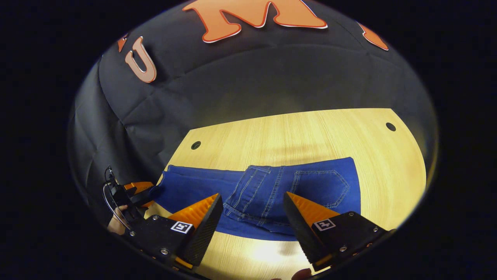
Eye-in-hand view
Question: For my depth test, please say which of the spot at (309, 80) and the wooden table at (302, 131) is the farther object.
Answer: wooden table at (302, 131)

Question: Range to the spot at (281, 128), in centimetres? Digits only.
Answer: 45.7

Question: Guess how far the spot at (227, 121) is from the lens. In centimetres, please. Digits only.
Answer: 59.0

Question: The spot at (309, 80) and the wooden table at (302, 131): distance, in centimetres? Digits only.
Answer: 20.8

